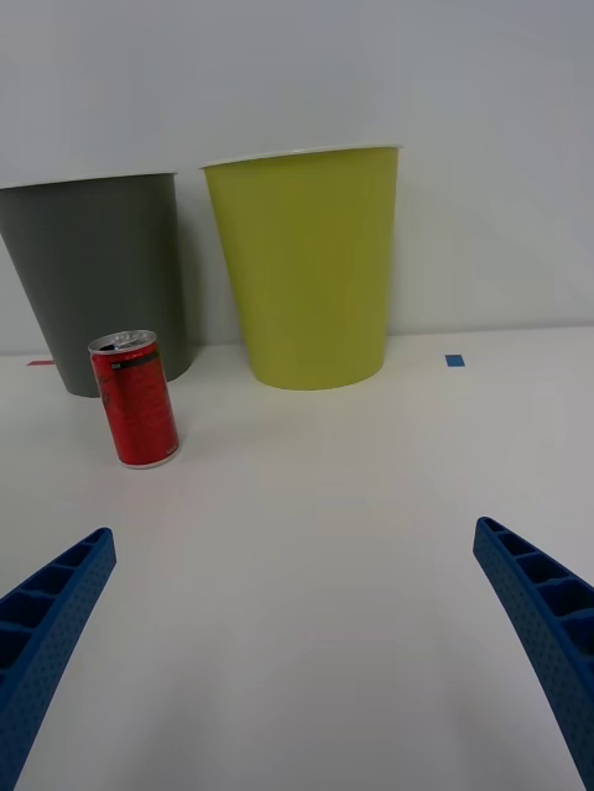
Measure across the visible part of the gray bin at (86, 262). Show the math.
Physical span ≈ 16.4 cm
Edges: (26, 293), (180, 279)
Apparent span = √((180 − 26)² + (293 − 279)²) = 155 px
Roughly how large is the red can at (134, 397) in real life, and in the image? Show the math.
Physical span ≈ 11.0 cm
Edges: (120, 333), (149, 465)
Apparent span = √((149 − 120)² + (465 − 333)²) = 135 px
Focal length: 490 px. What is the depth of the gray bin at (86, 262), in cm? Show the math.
Depth = focal length × physical span / apparent span = 490 × 16.4 / 155 = 51.8 cm
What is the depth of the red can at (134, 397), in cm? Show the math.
Depth = focal length × physical span / apparent span = 490 × 11.0 / 135 = 39.9 cm
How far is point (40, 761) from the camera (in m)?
0.20
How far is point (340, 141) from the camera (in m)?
0.56
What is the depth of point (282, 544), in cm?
30.6
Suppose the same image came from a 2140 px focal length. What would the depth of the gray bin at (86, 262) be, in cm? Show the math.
Depth = focal length × physical span / apparent span = 2140 × 16.4 / 155 = 226.4 cm
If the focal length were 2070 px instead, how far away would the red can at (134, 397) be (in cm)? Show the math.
Depth = focal length × physical span / apparent span = 2070 × 11.0 / 135 = 168.7 cm
